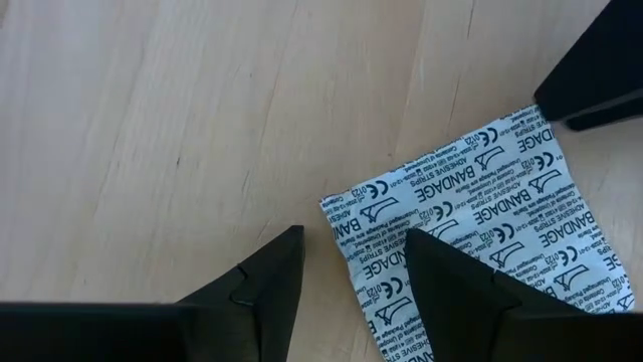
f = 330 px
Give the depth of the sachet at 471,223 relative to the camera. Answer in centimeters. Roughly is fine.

Roughly 10 centimeters from the viewpoint.

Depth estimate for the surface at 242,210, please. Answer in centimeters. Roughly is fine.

10 centimeters.

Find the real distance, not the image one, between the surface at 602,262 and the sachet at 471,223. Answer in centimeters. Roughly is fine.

Somewhere around 4 centimeters.

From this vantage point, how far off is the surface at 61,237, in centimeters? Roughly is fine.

9 centimeters.

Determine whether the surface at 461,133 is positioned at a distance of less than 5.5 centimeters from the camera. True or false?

false

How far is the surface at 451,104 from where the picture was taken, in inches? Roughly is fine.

It's roughly 4 inches from the lens.

